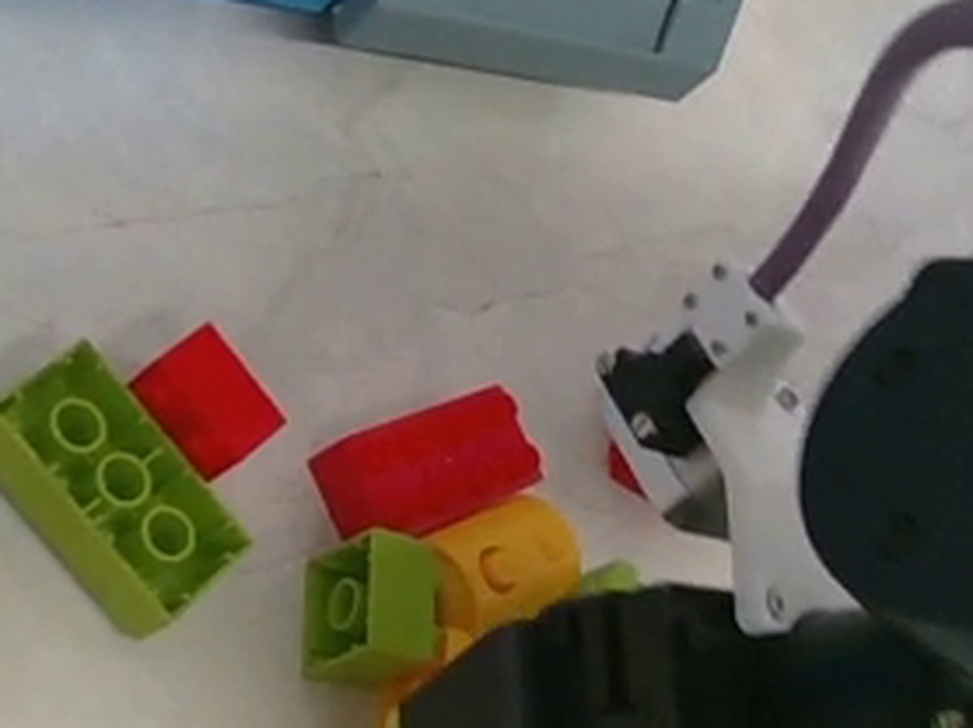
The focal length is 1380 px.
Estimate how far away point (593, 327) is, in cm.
47.1
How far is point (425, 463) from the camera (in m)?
0.377
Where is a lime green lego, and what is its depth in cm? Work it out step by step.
Location: (68, 446)
Opposite edges: (21, 386), (194, 596)
Apparent span = sqrt((194 - 21)^2 + (596 - 386)^2) = 272 px
Real span: about 6.3 cm
Depth = focal length * real span / apparent span = 1380 * 6.3 / 272 = 32.0 cm
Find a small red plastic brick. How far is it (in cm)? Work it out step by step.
Location: (201, 393)
Opposite edges: (169, 354), (248, 452)
Apparent span = sqrt((248 - 169)^2 + (452 - 354)^2) = 126 px
Real span: about 3.0 cm
Depth = focal length * real span / apparent span = 1380 * 3.0 / 126 = 32.9 cm
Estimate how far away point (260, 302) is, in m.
0.386
